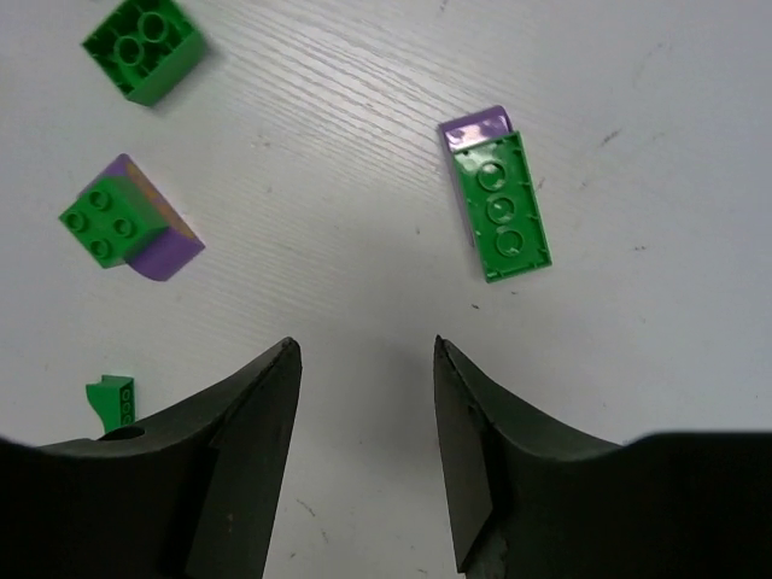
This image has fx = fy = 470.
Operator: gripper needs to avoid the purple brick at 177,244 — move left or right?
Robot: right
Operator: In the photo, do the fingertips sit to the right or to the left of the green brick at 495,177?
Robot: left
